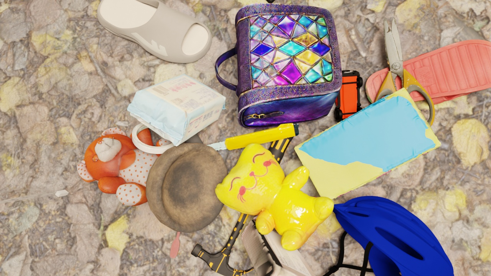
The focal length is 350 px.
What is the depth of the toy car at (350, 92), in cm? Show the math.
Opposite edges: (346, 70), (344, 119)
True size across the line of sight ~ 9.7 cm
Size in the image = sqrt((346 - 344)**2 + (119 - 70)**2) = 49 px
Depth = focal length * true size / size in the image = 350 * 9.7 / 49 = 69.3 cm
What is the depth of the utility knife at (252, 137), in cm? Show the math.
Opposite edges: (208, 146), (298, 125)
True size across the line of sight ~ 17.8 cm
Size in the image = sqrt((298 - 208)**2 + (146 - 125)**2) = 92 px
Depth = focal length * true size / size in the image = 350 * 17.8 / 92 = 67.7 cm
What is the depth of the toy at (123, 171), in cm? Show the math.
Opposite edges: (77, 164), (153, 164)
True size across the line of sight ~ 14.8 cm
Size in the image = 153 - 77 = 76 px
Depth = focal length * true size / size in the image = 350 * 14.8 / 76 = 68.2 cm
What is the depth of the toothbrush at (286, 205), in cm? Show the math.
Opposite edges: (258, 213), (324, 213)
True size across the line of sight ~ 12.7 cm
Size in the image = 324 - 258 = 66 px
Depth = focal length * true size / size in the image = 350 * 12.7 / 66 = 67.3 cm
